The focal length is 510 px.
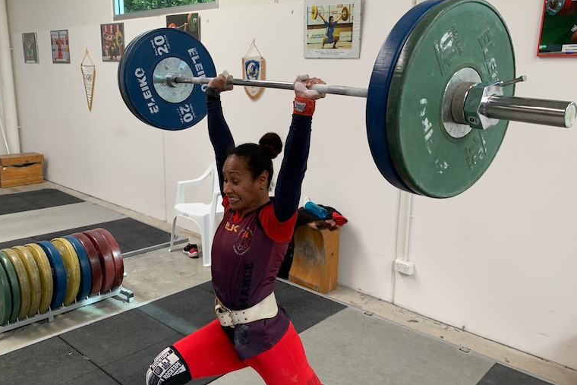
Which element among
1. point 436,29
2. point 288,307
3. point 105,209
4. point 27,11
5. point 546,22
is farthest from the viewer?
point 27,11

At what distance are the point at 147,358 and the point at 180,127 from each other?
1075 millimetres

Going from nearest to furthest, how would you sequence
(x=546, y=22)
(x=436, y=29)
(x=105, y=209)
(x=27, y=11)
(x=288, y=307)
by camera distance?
(x=436, y=29) → (x=546, y=22) → (x=288, y=307) → (x=105, y=209) → (x=27, y=11)

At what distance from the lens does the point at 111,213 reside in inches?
189

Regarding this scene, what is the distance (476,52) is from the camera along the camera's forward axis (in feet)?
4.09

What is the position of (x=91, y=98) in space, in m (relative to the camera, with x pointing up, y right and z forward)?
(0.93, -1.96, 5.07)

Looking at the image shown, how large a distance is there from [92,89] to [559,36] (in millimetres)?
4226

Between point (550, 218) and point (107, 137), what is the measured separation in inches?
159

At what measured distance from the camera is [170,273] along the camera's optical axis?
11.2 feet

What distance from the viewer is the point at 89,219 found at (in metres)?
4.59

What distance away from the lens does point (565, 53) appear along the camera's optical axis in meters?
2.14

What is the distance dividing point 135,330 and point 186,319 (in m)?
0.27

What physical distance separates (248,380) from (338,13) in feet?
6.62

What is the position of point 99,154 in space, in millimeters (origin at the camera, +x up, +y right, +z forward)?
(384, -1906, 5157)

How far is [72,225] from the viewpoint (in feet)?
14.4

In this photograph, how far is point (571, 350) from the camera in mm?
2314

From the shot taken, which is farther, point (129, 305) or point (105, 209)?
point (105, 209)

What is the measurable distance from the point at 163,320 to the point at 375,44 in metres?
1.89

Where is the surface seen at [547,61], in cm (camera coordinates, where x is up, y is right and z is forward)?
(57, 113, 221)

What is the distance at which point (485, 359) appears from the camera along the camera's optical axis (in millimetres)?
2399

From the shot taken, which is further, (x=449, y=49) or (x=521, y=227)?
(x=521, y=227)

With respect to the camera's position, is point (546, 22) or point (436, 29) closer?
point (436, 29)

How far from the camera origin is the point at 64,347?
8.05 ft
